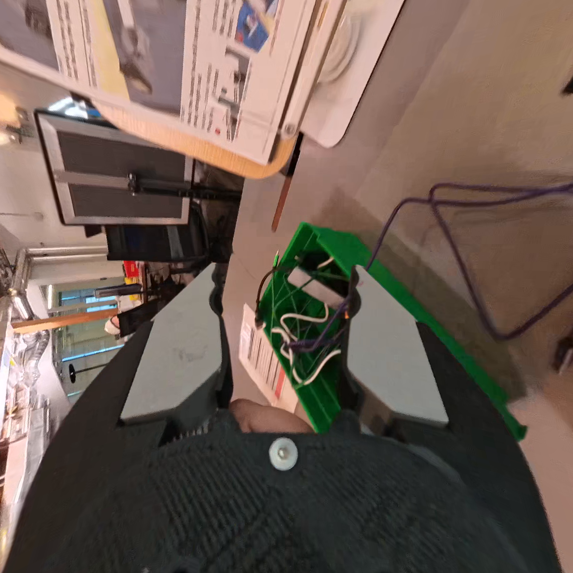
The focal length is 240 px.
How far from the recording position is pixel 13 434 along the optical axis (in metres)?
4.813

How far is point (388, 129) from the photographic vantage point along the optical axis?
0.306 metres

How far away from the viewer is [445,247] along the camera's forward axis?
10.75 inches

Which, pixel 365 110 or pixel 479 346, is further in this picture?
pixel 365 110

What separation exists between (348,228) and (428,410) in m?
0.342

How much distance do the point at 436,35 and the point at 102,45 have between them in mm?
340

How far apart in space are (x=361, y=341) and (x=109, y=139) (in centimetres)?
72.5

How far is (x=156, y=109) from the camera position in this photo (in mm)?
272

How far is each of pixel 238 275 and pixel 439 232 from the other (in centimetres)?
53.9

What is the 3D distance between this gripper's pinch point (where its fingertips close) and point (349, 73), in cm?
34.6

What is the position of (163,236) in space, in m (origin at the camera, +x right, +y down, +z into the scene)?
(-0.900, -0.363, 1.758)

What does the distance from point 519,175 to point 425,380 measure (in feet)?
0.857

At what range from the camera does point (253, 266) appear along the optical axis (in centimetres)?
63.0

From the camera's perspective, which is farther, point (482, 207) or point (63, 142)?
point (63, 142)

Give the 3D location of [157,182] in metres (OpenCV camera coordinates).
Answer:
(-0.346, -0.277, 0.642)

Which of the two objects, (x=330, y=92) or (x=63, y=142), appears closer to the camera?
(x=330, y=92)

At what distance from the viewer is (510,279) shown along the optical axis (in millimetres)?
233

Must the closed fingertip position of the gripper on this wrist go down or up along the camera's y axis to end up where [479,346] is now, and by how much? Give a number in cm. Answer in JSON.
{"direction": "down", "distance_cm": 7.9}

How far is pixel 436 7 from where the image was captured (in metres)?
0.250

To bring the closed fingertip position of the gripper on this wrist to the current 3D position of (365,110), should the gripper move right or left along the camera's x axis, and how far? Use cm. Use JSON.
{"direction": "right", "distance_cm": 10.7}

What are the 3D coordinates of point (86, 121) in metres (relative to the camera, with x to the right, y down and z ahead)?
(-0.425, -0.350, 0.511)

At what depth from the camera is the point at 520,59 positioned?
0.683ft

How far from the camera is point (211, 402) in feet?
0.227

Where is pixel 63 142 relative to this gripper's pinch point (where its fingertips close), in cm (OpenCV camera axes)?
(-47.3, -29.1, 35.9)

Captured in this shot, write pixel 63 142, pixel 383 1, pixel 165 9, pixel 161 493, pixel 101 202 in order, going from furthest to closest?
pixel 101 202 → pixel 63 142 → pixel 383 1 → pixel 165 9 → pixel 161 493

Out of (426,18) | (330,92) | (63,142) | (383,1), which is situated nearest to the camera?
(426,18)

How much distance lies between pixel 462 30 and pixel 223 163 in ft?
0.926
